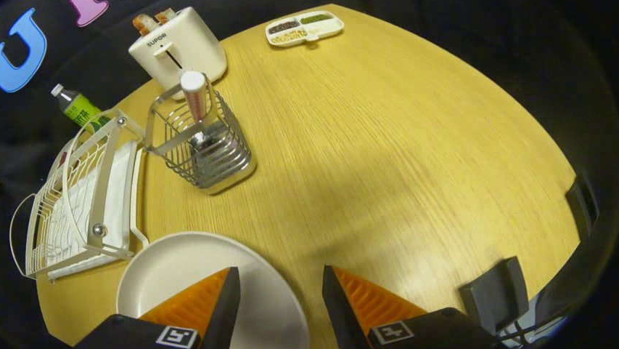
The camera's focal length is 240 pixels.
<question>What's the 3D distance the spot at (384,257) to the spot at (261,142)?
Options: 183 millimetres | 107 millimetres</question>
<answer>183 millimetres</answer>
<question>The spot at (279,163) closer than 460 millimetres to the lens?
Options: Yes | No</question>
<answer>Yes</answer>
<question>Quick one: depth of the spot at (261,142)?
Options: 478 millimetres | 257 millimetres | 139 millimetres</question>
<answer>257 millimetres</answer>
